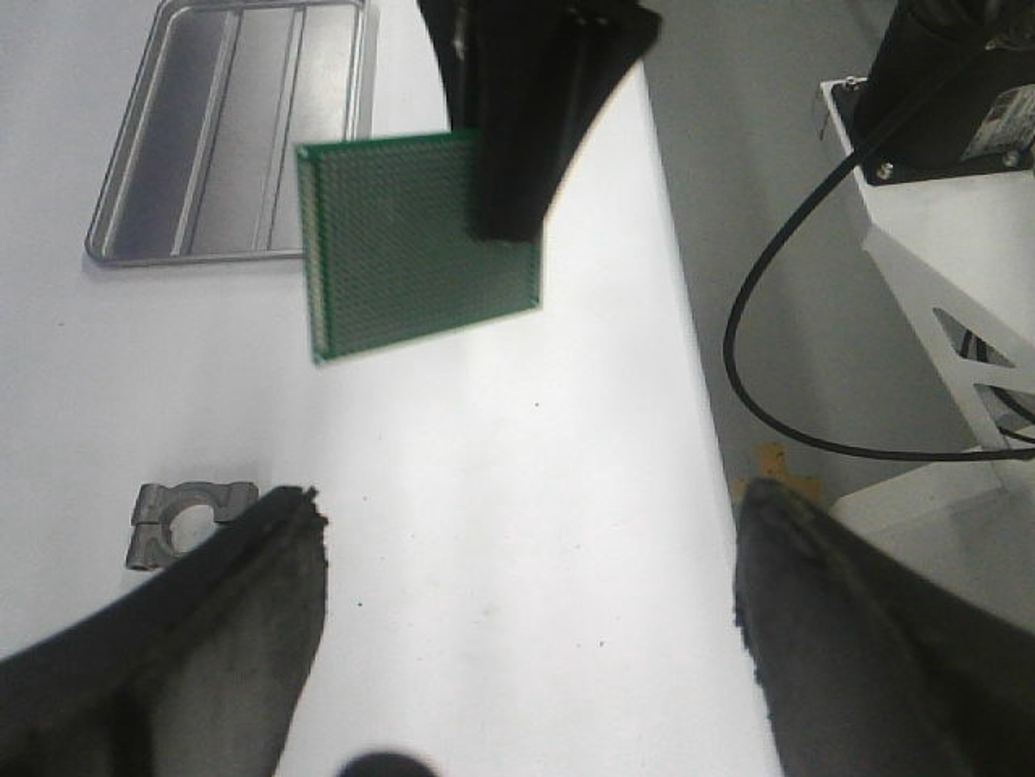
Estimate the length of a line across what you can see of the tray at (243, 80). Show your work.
Real size ≈ 15.3 cm
Opposite edges: (120, 133), (367, 133)
Apparent size = 367 − 120 = 247 px
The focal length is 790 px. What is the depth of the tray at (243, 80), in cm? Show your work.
Distance = focal length × real size ÷ apparent size = 790 × 15.3 ÷ 247 = 48.9 cm
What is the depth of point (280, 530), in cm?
10.0
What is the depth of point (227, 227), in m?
0.457
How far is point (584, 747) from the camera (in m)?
0.312
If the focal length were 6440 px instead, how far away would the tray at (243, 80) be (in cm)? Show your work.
Distance = focal length × real size ÷ apparent size = 6440 × 15.3 ÷ 247 = 398.9 cm
